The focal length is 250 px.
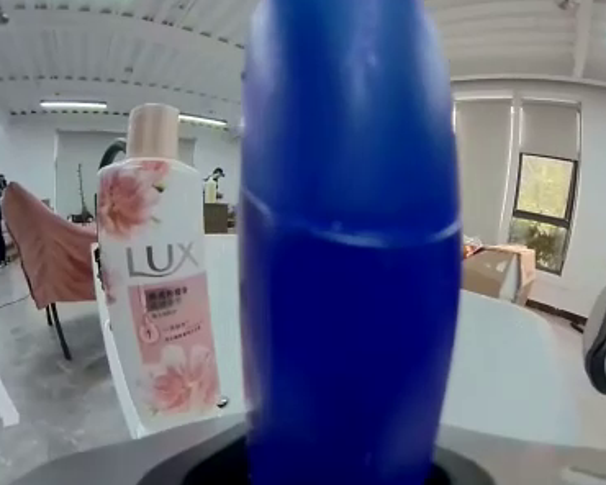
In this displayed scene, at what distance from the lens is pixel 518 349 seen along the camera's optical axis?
45.5 cm

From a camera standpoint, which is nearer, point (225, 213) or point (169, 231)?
point (169, 231)

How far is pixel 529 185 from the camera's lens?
2.522m

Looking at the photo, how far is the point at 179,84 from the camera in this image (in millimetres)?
4045

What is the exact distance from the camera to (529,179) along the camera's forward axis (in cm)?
251.7

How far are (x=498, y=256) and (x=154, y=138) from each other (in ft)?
6.536

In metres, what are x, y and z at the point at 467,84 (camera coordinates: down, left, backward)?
(-2.327, -2.244, -2.886)

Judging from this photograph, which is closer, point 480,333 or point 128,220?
point 128,220

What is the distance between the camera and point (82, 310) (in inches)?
57.31

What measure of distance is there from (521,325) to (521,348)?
0.193ft

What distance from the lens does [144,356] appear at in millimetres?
131

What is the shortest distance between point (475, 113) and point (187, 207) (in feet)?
13.707

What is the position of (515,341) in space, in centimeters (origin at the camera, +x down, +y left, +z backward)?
(22.8, -53.8, -46.7)

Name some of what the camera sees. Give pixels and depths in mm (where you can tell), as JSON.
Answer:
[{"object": "blue bottle", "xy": [349, 253]}, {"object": "pink LUX bottle", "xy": [164, 294], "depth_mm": 137}]

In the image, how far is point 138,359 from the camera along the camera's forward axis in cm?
13.0

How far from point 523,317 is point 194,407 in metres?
0.707

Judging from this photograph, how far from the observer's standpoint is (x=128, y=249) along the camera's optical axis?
124mm
